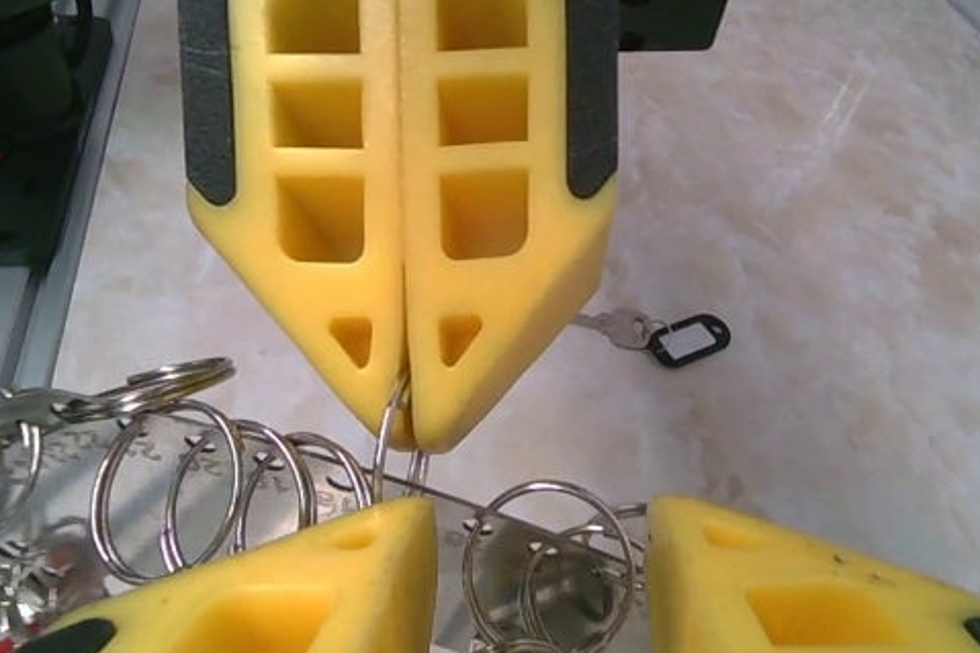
[request] How far do I need to slide sideways to line up with the black-tagged key at (696, 336) in cm? A rough figure will do.
[reply] Right by 8 centimeters
[request] Determine the axial distance between the fingertips and the black-tagged key at (696, 336). Use cm. A rough figure will do.
[reply] 27 centimeters
